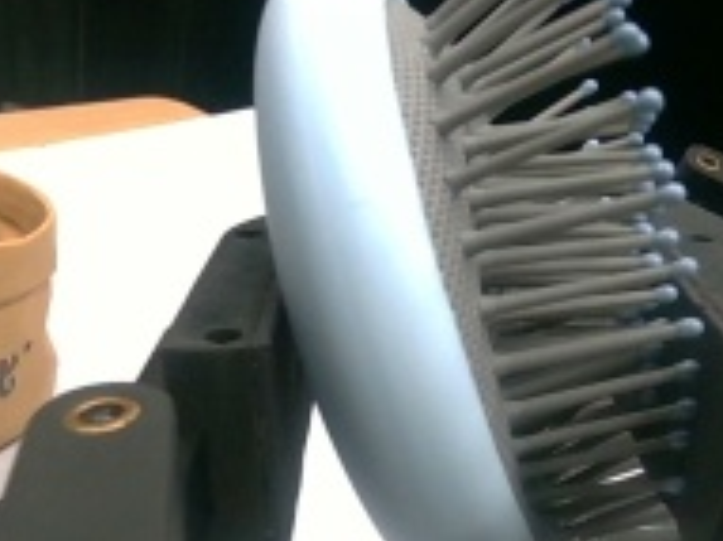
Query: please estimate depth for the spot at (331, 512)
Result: Somewhere near 0.281 meters.
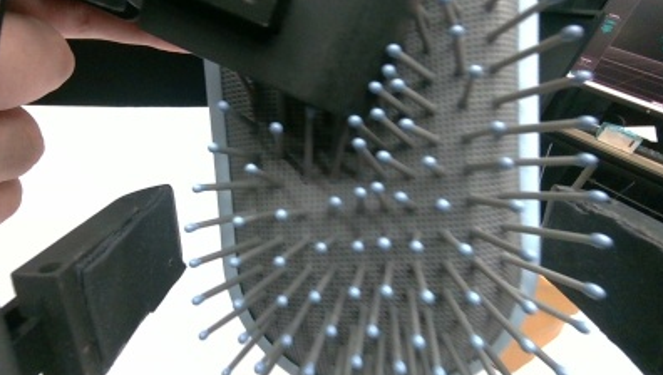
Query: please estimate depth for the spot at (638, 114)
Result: Somewhere near 1.331 meters.
